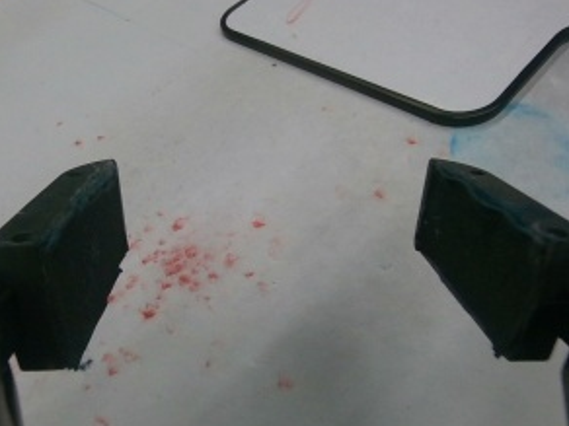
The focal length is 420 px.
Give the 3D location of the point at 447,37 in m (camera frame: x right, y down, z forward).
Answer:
(0.073, -0.080, 0.198)

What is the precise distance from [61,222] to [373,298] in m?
0.094

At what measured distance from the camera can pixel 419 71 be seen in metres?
0.188

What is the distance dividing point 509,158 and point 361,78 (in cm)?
6.9

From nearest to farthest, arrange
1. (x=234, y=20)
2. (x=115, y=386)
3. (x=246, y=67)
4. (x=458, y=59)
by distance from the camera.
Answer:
(x=115, y=386), (x=458, y=59), (x=246, y=67), (x=234, y=20)

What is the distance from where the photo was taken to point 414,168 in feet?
0.531

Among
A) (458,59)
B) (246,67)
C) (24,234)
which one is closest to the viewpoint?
(24,234)

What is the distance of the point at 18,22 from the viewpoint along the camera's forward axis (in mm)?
293

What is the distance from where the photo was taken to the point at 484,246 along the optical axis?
89 millimetres

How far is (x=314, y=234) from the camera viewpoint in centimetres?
15.1

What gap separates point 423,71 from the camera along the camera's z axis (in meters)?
0.187

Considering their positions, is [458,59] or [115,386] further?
[458,59]

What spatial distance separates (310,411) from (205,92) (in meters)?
0.154

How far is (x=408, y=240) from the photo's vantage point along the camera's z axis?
145 millimetres

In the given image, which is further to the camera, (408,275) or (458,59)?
(458,59)

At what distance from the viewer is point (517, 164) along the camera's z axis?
15.7 cm

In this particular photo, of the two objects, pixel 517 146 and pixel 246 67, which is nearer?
pixel 517 146

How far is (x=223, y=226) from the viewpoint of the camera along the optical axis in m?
0.158

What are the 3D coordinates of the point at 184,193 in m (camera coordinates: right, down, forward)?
(-0.041, -0.008, 0.171)

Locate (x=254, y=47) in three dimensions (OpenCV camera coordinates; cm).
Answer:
(-1.6, -8.7, 22.1)

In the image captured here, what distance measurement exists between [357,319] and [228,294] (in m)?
0.042

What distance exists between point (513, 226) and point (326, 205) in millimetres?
82

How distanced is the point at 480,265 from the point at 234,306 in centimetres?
7.7
